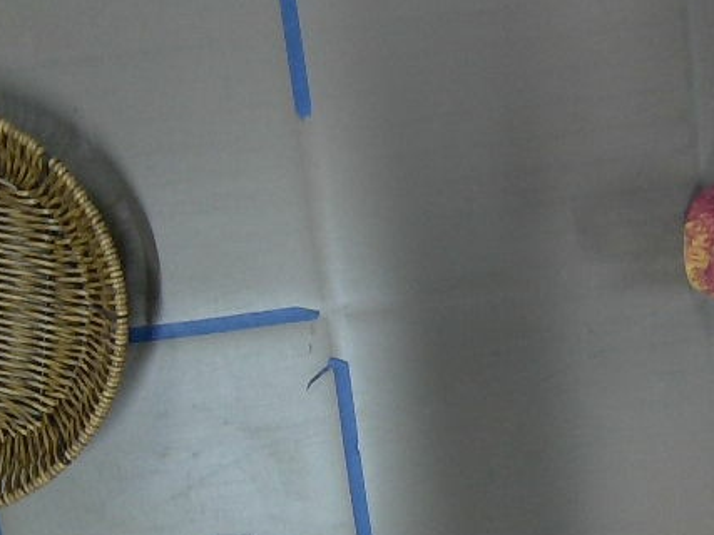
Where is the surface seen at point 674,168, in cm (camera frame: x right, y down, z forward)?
(19.3, -6.1, 46.5)

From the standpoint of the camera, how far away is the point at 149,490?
19.87 inches

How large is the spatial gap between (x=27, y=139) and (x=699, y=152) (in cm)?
38.5

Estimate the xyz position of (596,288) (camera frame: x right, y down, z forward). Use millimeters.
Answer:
(148, 13, 476)

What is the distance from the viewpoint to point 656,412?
1.582ft

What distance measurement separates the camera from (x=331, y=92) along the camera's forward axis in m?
0.472

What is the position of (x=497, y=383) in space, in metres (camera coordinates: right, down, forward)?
(0.088, 0.073, 0.486)

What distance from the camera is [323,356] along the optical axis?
0.489 m

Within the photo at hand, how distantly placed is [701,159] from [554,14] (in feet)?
0.410

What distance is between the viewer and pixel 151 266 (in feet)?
1.605

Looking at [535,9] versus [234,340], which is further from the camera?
[234,340]

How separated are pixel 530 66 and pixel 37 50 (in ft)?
0.948

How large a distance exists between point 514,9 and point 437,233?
0.139m

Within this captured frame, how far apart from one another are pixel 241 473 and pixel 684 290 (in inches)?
11.91

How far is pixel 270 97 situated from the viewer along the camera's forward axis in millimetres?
474

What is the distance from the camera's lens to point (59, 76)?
0.479 m

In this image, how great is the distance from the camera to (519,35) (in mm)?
462

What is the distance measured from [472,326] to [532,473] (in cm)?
10.4

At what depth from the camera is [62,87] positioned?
0.480 metres
